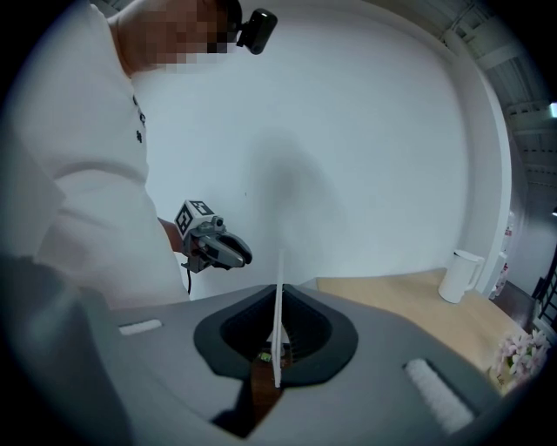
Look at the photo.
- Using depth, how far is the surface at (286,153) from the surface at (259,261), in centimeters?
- 51.2cm
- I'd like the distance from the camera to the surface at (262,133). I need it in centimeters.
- 50.4cm
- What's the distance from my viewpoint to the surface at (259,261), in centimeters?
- 63.0cm
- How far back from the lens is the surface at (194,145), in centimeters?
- 54.9cm
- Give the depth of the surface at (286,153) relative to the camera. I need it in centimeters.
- 51.2cm
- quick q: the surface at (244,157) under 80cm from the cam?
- yes
